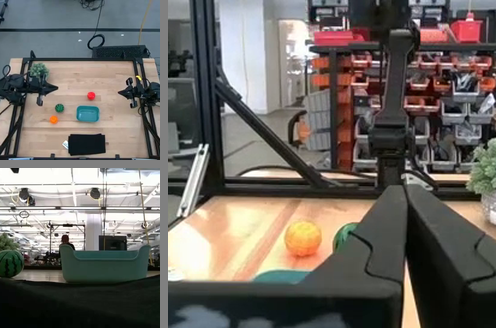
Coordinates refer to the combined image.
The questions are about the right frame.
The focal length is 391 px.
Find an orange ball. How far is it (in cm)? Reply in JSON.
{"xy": [300, 239], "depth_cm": 52.7}
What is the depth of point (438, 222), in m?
0.079
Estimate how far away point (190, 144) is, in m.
3.055
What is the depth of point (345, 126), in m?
2.547
